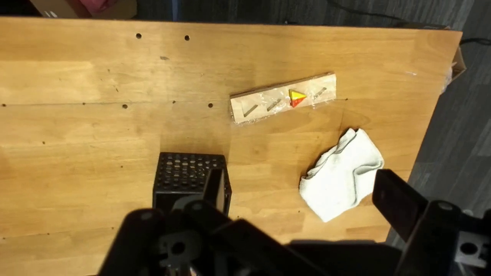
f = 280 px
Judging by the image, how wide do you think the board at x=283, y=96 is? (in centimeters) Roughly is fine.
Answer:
About 5 centimeters.
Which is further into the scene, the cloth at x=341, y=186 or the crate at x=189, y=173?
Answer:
The cloth is deeper.
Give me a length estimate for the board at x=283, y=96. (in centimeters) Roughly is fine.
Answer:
22 centimeters, roughly.
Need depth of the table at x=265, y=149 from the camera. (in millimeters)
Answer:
It's 624 millimeters away.
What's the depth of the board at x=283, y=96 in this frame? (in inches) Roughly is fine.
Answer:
Somewhere near 22 inches.
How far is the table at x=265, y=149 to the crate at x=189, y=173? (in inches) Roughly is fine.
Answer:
I get 7 inches.
